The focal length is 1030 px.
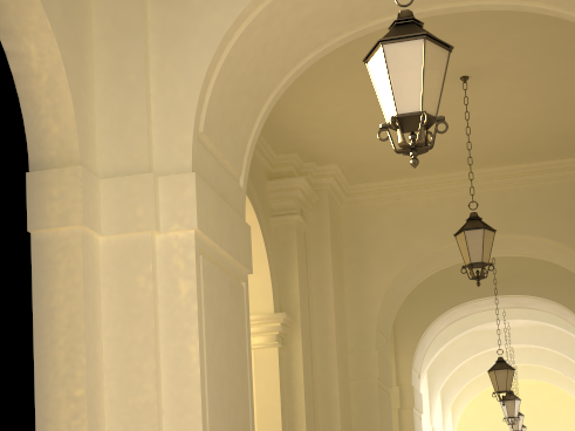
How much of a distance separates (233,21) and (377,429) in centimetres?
882

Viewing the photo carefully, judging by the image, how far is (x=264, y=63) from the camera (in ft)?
28.8

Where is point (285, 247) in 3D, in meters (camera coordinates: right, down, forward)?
(-0.03, 0.46, 14.64)

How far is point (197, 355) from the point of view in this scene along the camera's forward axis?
7.40 metres

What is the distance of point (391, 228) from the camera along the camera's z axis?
16184 millimetres

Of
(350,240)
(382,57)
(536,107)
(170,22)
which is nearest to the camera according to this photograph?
(382,57)

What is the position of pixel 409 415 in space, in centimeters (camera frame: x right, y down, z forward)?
(239, 386, 1974)

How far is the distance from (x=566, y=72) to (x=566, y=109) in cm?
118

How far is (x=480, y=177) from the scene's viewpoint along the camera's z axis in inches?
627

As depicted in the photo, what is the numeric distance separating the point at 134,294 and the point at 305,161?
793 cm

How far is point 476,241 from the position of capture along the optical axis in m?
12.0

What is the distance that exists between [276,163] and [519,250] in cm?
436

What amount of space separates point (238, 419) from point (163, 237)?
5.25 feet

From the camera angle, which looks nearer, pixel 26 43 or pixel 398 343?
pixel 26 43

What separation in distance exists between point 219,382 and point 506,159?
29.1 feet

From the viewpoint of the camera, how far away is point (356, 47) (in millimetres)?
11909

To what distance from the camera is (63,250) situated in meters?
7.44

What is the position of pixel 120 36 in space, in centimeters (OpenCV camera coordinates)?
(-125, -130, 814)

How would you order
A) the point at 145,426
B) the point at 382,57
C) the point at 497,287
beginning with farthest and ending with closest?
1. the point at 497,287
2. the point at 145,426
3. the point at 382,57

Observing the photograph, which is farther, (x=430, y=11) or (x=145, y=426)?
(x=430, y=11)

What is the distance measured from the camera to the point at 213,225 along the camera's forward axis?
8.04 metres

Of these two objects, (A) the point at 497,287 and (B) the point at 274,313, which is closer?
(B) the point at 274,313

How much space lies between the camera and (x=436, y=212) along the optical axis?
16087 millimetres
